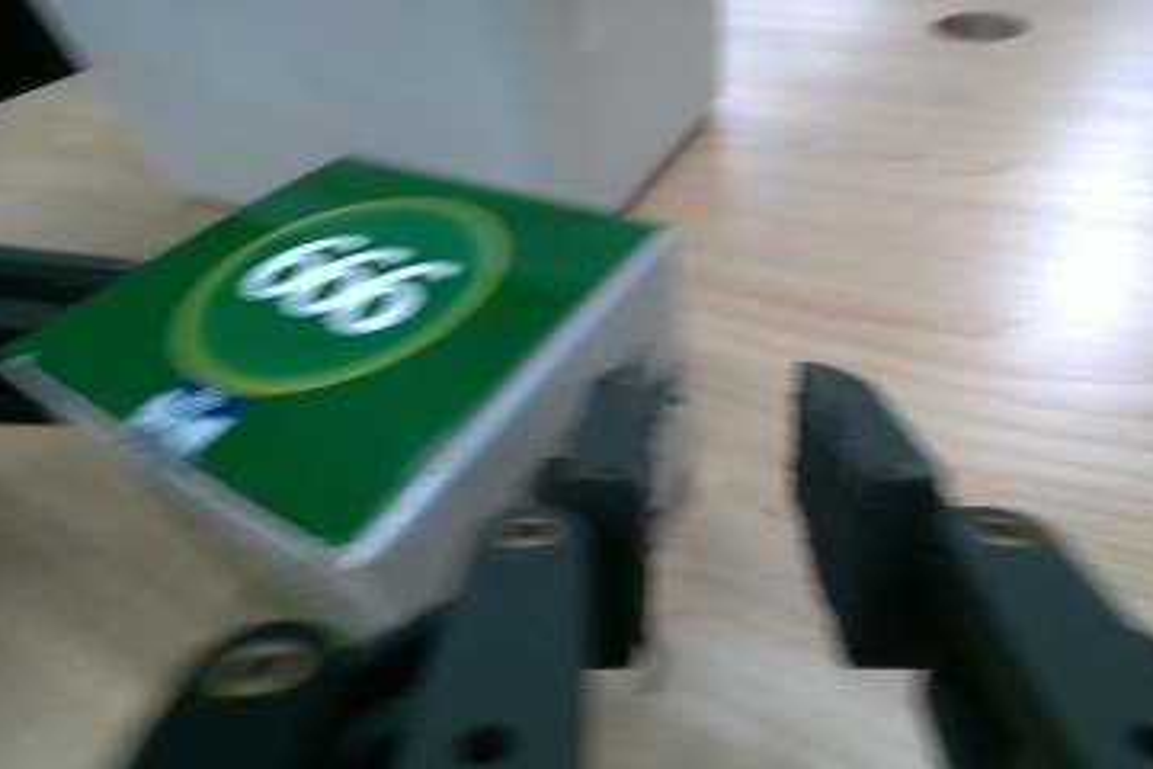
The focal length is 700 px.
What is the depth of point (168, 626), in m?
0.158
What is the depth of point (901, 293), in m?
0.225
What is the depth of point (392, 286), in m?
0.117
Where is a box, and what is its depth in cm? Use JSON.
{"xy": [530, 97], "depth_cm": 20.1}
